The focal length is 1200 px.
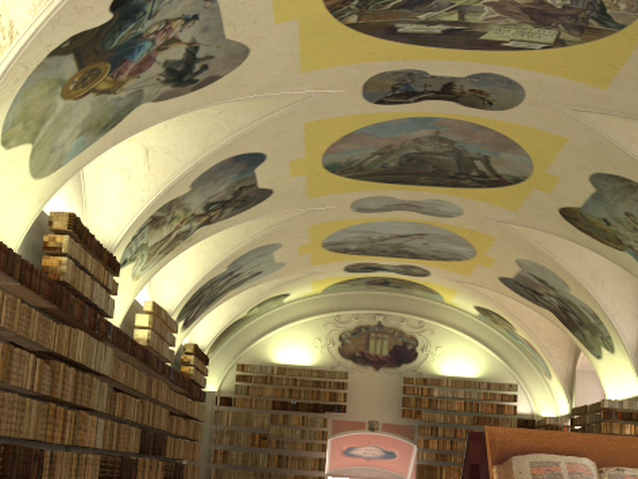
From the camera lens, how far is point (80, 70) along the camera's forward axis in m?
13.3

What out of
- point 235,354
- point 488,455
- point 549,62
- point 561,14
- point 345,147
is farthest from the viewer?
point 235,354

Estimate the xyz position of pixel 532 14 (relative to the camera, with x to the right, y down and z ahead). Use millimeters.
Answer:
(2639, -2796, 14935)

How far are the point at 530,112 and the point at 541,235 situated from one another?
300 inches

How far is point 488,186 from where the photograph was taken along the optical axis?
23.2 meters

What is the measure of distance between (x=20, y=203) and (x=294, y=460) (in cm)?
2235

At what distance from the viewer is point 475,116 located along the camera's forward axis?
19.2m

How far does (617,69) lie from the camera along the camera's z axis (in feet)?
52.4

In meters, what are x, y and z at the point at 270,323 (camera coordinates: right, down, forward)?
(-1.52, 2.60, 37.19)

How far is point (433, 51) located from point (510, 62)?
1.09 meters

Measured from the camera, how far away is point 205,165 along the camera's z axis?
1948cm

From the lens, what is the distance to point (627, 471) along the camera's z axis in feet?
19.9

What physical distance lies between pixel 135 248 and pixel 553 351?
17424mm

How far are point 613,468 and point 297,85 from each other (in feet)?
39.0

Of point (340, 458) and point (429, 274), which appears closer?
point (429, 274)

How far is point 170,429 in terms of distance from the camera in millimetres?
27199

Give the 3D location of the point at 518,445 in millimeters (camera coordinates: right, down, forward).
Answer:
(1020, 1056, 6191)

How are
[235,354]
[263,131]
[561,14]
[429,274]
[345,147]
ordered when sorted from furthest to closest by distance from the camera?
1. [235,354]
2. [429,274]
3. [345,147]
4. [263,131]
5. [561,14]

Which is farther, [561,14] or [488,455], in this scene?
[561,14]

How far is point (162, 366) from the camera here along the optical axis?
83.1 ft

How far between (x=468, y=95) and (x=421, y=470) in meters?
19.4

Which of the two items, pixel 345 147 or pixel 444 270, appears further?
pixel 444 270

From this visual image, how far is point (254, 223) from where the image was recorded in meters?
26.0
